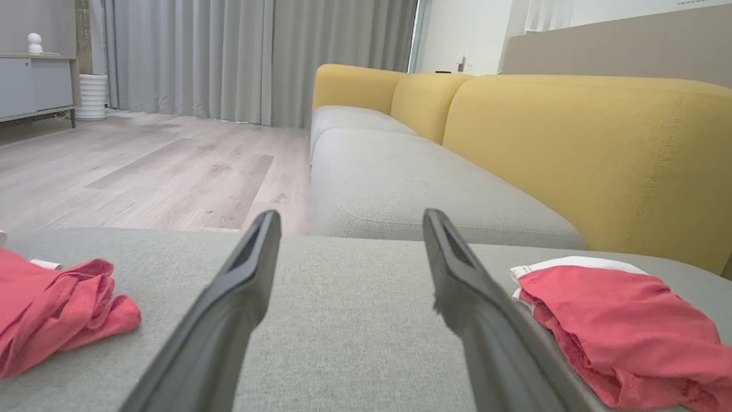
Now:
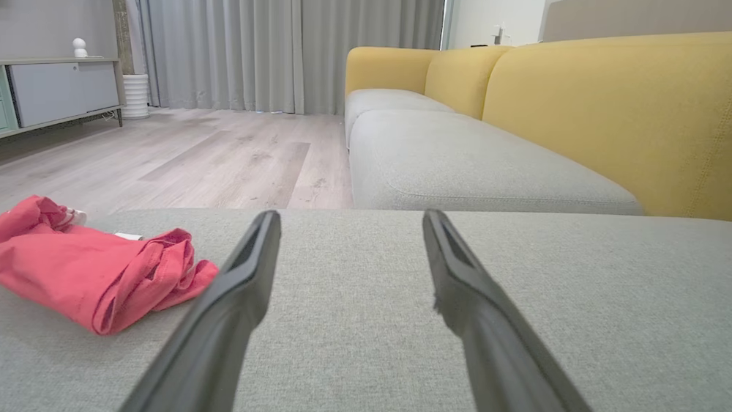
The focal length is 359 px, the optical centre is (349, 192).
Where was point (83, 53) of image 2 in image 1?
[37, 49]
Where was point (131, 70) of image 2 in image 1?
[89, 69]
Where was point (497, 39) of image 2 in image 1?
[460, 67]
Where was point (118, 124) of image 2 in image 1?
[70, 125]
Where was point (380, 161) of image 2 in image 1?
[337, 183]
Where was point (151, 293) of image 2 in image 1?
[56, 333]
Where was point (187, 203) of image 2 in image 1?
[135, 214]
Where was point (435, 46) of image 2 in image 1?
[403, 68]
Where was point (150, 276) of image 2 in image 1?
[56, 315]
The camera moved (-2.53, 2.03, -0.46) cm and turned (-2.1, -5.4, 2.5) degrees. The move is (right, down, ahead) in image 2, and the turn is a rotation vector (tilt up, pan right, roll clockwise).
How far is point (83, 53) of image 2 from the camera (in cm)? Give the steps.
Same point in image 1: (37, 49)
Lens distortion: too large to triangulate
Depth ≈ 246.6 cm
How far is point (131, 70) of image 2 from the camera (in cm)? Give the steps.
Same point in image 1: (89, 69)
Lens distortion: small
With the camera's turn undone = (89, 69) rotated by (2.1, 5.4, -2.5) degrees = (130, 72)
Disparity in y = 72 − 70 = 2 px, too small to triangulate
Depth ≈ 296.4 cm
